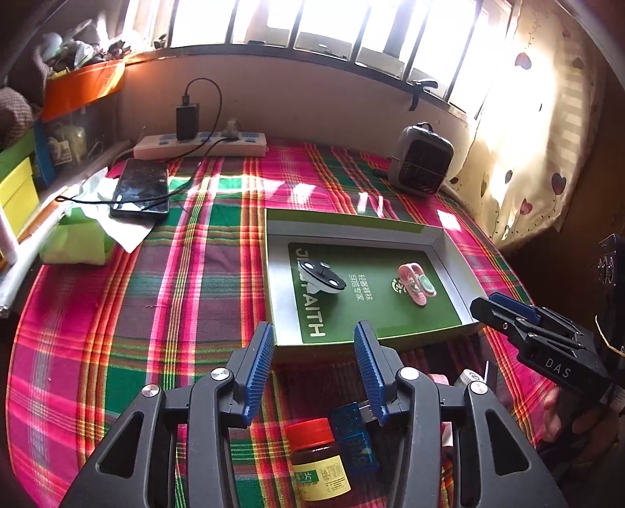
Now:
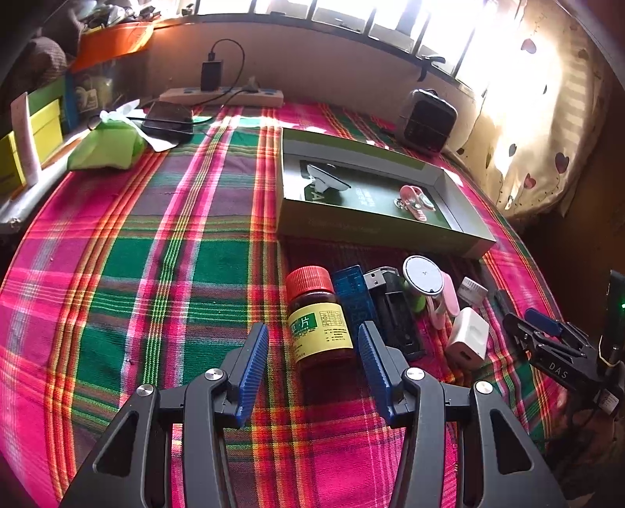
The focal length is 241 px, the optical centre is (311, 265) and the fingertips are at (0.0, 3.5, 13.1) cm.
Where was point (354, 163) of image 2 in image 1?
[347, 236]
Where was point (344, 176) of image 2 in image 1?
[336, 259]
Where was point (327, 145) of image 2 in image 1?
[317, 222]
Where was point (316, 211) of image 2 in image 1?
[311, 350]
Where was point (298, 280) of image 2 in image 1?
[299, 434]
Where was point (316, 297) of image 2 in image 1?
[317, 453]
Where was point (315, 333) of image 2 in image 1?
[318, 486]
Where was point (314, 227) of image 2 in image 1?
[309, 357]
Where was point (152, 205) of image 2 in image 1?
[136, 324]
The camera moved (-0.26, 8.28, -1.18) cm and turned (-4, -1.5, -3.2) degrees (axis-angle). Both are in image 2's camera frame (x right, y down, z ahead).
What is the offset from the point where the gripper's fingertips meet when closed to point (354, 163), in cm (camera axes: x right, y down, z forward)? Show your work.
Same point in image 1: (347, 236)
Lens distortion: too large to triangulate
Estimated depth ≈ 28.8 cm
Right of the camera ≈ 5.5 cm
Down from the camera ≈ -13.2 cm
Offset = (right, down, depth) - fingertips = (5.5, -13.2, 28.8) - (0.0, 3.5, 13.1) = (5.5, -16.7, 15.7) cm
Between the fingers? no
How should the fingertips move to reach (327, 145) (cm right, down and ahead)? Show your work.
Same point in image 1: (317, 222)
Lens distortion: too large to triangulate
Estimated depth ≈ 26.9 cm
Right of the camera ≈ 2.0 cm
Down from the camera ≈ -14.6 cm
Offset = (right, down, depth) - fingertips = (2.0, -14.6, 26.9) - (0.0, 3.5, 13.1) = (2.0, -18.1, 13.8) cm
Between the fingers? no
